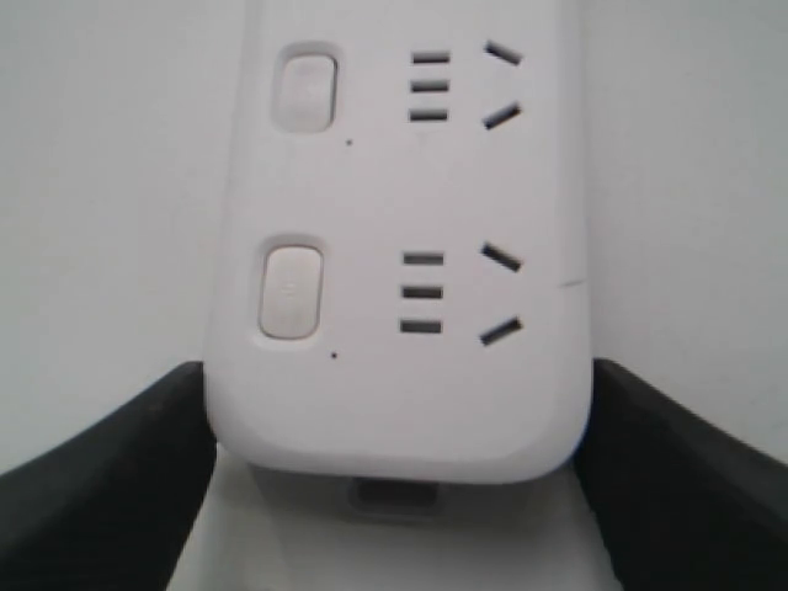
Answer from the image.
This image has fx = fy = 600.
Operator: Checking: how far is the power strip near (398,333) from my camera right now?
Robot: approximately 11cm
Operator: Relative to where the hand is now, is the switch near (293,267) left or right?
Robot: left
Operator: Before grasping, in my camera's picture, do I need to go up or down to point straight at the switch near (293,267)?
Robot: up
